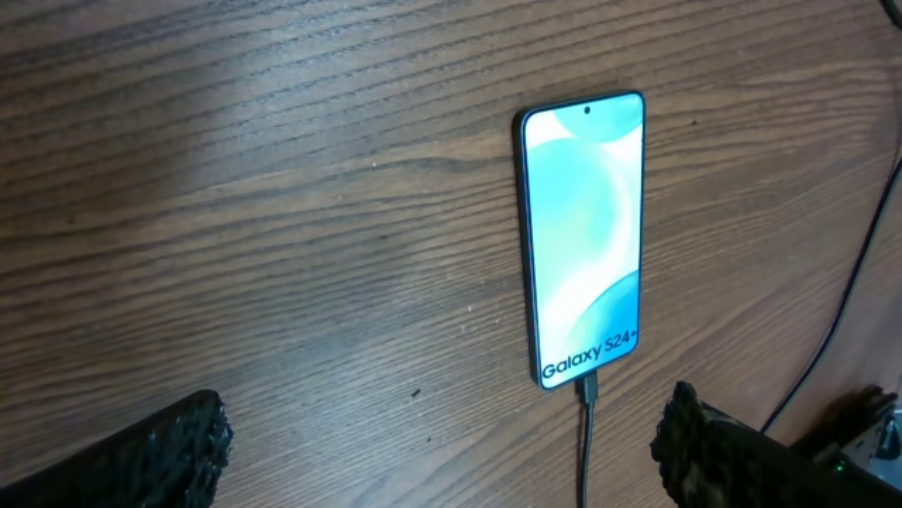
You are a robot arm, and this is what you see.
fingertips → the phone at pixel x=578, y=136 - 16.5 cm
